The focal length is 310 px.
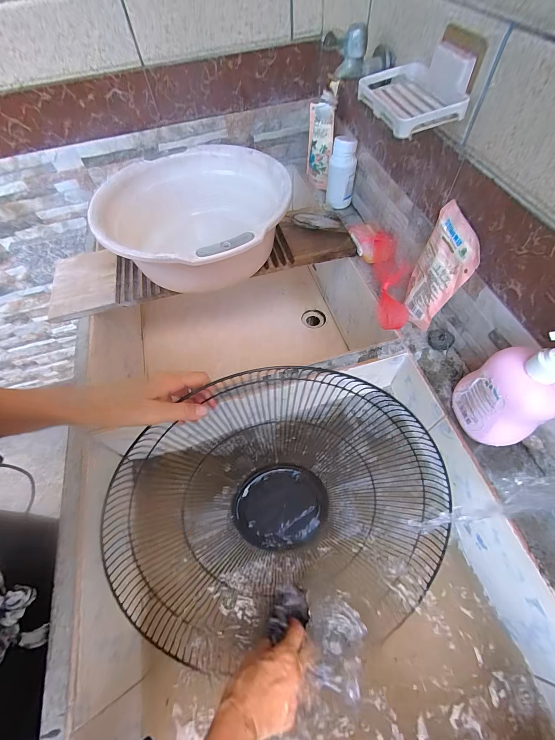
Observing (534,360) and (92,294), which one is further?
(92,294)

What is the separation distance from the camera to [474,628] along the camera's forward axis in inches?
15.63

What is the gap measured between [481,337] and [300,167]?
2.078 ft

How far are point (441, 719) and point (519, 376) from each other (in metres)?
0.404

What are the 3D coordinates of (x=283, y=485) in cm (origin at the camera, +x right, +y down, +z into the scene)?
(0.8, 16.7, 44.4)

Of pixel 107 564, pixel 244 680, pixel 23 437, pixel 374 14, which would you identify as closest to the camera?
pixel 244 680

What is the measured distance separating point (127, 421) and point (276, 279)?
1.951ft

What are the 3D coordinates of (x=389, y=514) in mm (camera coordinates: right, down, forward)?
(165, 212, 449)

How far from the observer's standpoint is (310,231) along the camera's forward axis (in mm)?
609

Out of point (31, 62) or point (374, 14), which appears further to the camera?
point (31, 62)

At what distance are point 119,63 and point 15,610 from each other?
85.9 centimetres

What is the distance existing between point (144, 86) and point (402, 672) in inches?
41.57

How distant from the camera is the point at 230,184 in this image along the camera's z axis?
0.612 metres

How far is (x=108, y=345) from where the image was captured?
0.586 metres

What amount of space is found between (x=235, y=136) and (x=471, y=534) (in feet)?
2.938

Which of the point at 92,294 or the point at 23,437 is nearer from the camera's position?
the point at 92,294

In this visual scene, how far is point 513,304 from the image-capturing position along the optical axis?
0.352 metres

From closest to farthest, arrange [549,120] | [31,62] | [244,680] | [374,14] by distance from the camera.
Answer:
[549,120] < [244,680] < [374,14] < [31,62]

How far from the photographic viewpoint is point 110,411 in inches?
11.58

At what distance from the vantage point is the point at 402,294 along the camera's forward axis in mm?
521

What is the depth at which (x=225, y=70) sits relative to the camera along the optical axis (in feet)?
2.059

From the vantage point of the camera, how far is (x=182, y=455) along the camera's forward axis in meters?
0.538

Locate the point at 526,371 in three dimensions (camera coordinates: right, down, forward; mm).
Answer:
(243, 2, 300)
